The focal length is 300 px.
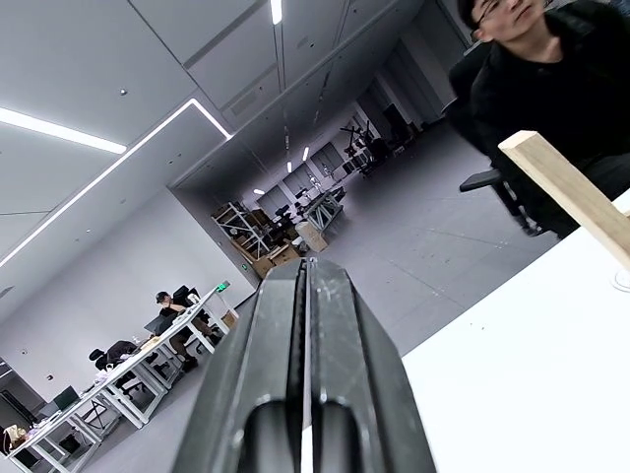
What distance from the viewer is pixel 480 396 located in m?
0.34

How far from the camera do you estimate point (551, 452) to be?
0.821 feet

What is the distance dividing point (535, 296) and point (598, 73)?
3.123ft

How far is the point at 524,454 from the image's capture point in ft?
0.87

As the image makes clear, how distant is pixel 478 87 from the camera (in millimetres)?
992

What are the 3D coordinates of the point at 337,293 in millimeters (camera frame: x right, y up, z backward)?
(6, -10, -73)

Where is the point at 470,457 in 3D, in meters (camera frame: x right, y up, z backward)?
(0.154, -0.203, -0.295)

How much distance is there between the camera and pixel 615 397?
25.1 cm

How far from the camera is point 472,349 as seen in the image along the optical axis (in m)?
0.40

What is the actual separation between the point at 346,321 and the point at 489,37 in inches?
45.55

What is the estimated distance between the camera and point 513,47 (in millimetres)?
887

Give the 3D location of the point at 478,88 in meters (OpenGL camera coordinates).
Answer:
(0.546, 0.543, -0.993)

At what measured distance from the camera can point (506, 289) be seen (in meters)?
0.45

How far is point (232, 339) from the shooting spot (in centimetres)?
6.5
